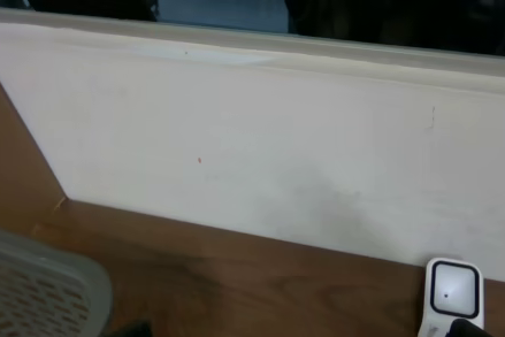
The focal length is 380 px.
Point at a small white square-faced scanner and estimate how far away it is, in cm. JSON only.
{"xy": [456, 286], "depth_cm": 58.4}
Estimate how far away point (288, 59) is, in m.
0.495
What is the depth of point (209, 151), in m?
0.633
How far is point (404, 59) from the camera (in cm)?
48.1
